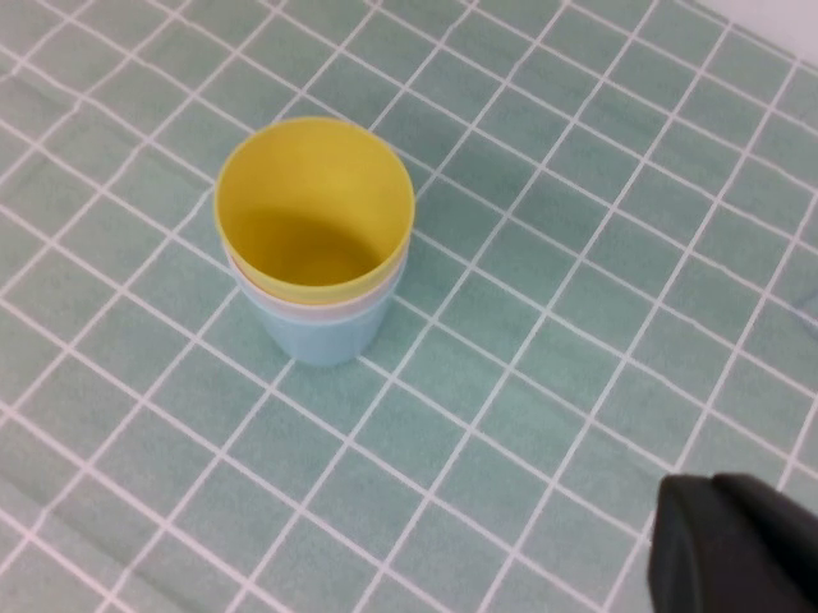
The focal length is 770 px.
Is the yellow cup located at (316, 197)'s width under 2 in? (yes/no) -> No
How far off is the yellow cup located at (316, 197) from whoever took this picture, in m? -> About 0.355 m
